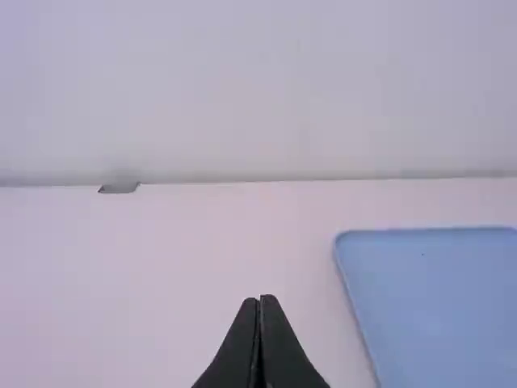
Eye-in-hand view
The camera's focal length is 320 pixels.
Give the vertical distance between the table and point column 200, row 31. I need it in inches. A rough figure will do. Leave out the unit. 10
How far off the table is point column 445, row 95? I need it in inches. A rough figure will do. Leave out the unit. 6
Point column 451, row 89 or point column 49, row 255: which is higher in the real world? point column 451, row 89
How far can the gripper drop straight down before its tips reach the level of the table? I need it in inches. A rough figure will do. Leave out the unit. 8
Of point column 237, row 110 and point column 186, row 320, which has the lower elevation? point column 186, row 320
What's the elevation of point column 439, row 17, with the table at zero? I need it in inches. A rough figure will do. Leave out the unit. 10
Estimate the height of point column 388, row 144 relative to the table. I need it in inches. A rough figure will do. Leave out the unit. 2
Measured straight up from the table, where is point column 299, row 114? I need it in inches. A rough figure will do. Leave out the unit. 5
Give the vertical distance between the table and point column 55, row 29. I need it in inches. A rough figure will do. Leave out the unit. 10
